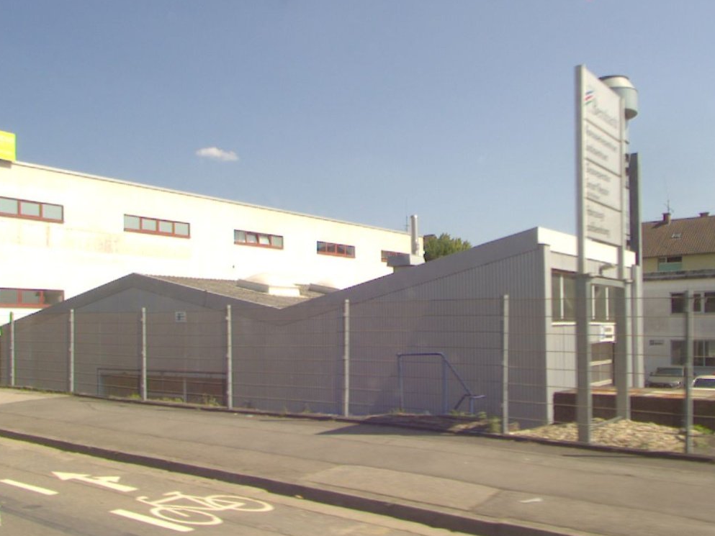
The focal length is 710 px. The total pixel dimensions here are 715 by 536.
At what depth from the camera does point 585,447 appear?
7.89 m

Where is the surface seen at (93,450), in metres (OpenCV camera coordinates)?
(-3.34, 2.22, 8.77)

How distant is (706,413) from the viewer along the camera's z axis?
957 centimetres

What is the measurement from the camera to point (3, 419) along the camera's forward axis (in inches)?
435

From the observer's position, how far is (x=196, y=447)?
8621 mm

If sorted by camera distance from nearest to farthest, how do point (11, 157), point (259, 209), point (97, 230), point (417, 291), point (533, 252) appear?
point (533, 252), point (417, 291), point (11, 157), point (97, 230), point (259, 209)

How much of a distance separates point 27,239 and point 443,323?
24855mm

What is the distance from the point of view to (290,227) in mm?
47348

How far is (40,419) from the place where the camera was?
1104cm

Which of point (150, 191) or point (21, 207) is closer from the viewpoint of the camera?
point (21, 207)

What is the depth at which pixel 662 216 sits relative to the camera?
6996cm

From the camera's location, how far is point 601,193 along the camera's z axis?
935 cm

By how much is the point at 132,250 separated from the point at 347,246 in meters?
18.7

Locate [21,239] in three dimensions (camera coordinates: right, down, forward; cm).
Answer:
(-1549, -123, 3260)

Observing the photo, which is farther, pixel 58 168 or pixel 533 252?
pixel 58 168

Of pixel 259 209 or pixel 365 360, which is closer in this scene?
pixel 365 360

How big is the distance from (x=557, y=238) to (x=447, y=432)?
678 centimetres

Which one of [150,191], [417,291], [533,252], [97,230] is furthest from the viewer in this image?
[150,191]

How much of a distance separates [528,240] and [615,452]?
6.69m

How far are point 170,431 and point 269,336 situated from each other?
8391 millimetres

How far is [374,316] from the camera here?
16055 mm

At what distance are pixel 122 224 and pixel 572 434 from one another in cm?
3205

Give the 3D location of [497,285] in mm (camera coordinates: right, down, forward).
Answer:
(2800, 352, 14251)
